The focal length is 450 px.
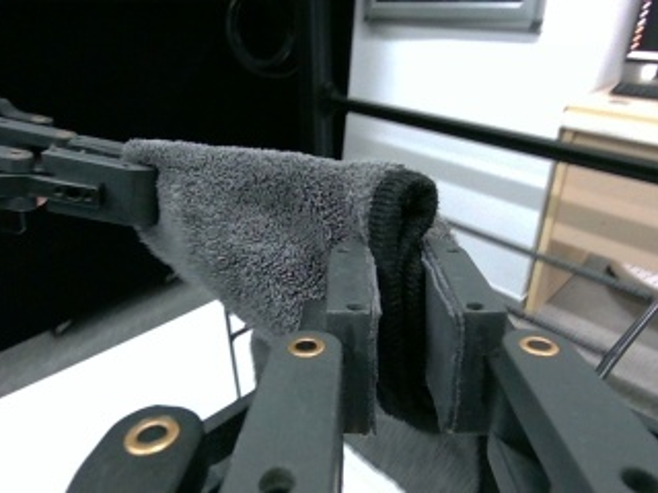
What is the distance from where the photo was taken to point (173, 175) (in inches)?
6.93

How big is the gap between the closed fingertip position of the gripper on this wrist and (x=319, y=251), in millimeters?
24

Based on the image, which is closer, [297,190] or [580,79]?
[297,190]

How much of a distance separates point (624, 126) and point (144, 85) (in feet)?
4.218

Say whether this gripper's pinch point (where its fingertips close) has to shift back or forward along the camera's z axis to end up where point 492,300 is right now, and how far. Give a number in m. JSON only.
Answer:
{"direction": "back", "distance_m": 0.035}

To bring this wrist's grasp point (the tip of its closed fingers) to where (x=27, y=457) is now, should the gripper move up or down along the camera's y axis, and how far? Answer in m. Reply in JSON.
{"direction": "down", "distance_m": 0.192}

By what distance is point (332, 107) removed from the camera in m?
1.463

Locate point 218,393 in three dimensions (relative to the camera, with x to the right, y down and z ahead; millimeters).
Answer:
(-119, 161, 496)

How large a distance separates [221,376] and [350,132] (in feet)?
4.741

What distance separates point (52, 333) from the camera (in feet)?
5.021

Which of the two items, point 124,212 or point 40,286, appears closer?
point 124,212

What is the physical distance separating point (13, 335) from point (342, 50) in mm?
1322

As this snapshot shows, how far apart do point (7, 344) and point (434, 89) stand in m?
1.548

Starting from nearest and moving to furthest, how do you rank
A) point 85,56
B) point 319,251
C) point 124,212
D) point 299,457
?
point 299,457 → point 319,251 → point 124,212 → point 85,56

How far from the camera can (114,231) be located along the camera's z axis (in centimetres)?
145.3

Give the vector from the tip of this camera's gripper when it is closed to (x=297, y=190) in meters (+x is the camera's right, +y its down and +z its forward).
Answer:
(-0.025, -0.023, 0.022)

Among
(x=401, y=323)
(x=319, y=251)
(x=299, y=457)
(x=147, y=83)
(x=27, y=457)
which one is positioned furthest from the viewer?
(x=147, y=83)

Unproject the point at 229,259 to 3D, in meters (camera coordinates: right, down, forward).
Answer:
(-0.035, 0.005, 0.160)

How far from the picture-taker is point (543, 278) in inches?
58.83

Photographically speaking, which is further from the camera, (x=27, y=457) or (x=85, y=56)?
(x=85, y=56)

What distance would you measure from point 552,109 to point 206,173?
130.1cm

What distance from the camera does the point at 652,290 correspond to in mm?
1504

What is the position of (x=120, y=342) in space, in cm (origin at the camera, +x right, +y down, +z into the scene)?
(-68.0, 31.3, 149.9)

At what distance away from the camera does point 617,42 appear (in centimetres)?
131.3

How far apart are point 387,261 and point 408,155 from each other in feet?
5.252

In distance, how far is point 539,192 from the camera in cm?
132.4

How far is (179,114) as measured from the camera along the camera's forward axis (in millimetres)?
1379
